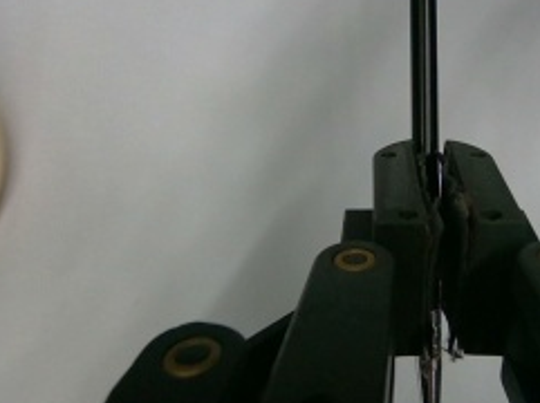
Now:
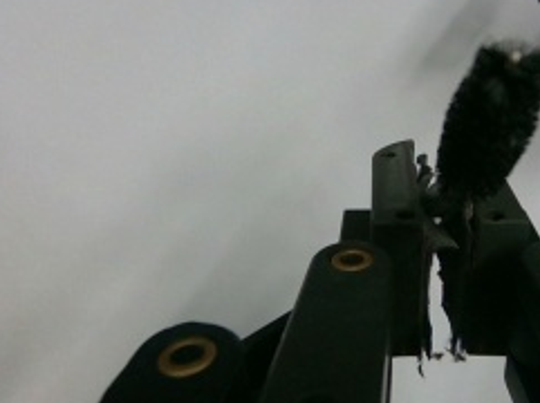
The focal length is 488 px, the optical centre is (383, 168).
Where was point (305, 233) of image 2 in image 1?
[362, 108]
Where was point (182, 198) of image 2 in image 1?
[227, 68]
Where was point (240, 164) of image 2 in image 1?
[289, 28]
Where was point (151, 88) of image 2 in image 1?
out of view
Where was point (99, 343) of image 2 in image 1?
[153, 219]
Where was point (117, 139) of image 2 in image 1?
[157, 4]
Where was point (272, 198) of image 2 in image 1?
[324, 67]
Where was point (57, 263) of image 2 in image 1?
[108, 138]
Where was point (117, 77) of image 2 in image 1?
out of view
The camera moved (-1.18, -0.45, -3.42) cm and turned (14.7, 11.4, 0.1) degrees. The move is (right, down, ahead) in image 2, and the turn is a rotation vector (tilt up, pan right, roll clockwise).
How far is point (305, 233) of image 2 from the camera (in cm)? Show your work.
In image 1: (362, 108)
Lens distortion: small
Corrected for the turn = (362, 108) rotated by (-14.7, -11.4, -0.1) degrees = (262, 235)
Shift in x = 262 - 305 = -43 px
Pixels from centre = 262 - 383 = -121 px
Depth = (focal length * move right - pixels from centre * move ahead) / shift = (488 * (-1.18) - (-121) * (-3.42)) / (-43) = (-575.84 - 413.82) / (-43) = -989.66 / (-43) = 23.0 cm
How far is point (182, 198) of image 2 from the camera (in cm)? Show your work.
In image 1: (227, 68)
Lens distortion: small
Corrected for the turn = (227, 68) rotated by (-14.7, -11.4, -0.1) degrees = (115, 192)
Shift in x = 115 - 182 = -67 px
Pixels from centre = 115 - 383 = -268 px
Depth = (focal length * move right - pixels from centre * move ahead) / shift = (488 * (-1.18) - (-268) * (-3.42)) / (-67) = (-575.84 - 916.56) / (-67) = -1492.4 / (-67) = 22.3 cm
